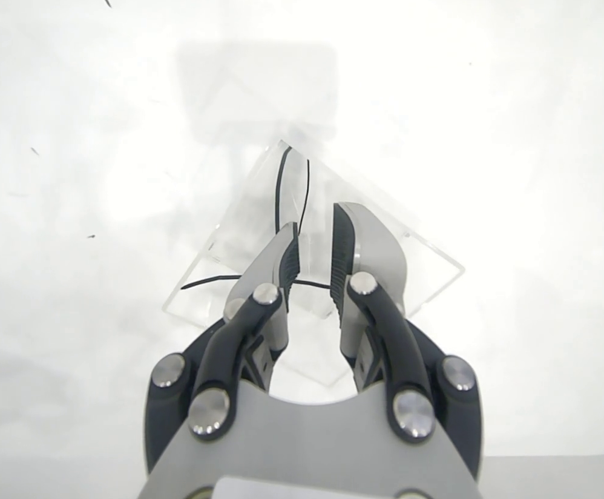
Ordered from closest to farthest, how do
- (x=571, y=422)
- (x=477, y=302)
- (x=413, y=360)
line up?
(x=413, y=360) < (x=477, y=302) < (x=571, y=422)

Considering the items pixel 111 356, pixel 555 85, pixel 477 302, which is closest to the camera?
pixel 555 85

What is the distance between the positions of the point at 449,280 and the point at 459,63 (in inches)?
4.64

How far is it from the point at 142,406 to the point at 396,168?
264 mm

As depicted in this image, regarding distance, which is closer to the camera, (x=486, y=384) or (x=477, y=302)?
(x=477, y=302)

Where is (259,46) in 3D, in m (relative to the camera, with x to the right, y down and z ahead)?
(-0.018, -0.084, 0.104)

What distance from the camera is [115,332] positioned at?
0.196 metres

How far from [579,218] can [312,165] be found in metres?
0.149

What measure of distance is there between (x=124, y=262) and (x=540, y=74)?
23.0 cm

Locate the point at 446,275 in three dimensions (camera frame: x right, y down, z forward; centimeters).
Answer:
(8.9, 1.5, 16.3)

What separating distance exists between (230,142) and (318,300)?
0.107 metres

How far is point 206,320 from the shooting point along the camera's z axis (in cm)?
18.9

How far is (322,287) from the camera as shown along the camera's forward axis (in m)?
0.171

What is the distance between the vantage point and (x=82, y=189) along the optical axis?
0.462 ft

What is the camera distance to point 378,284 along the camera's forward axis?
85 mm

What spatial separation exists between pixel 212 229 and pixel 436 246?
128 millimetres

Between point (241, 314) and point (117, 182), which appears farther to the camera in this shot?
point (117, 182)

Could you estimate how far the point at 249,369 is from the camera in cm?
7.6

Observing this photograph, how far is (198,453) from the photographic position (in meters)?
0.059

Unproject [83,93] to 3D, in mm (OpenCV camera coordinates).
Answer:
(-95, -69, 116)

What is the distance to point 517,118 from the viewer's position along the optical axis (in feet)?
0.374

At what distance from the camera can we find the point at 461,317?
0.181 m
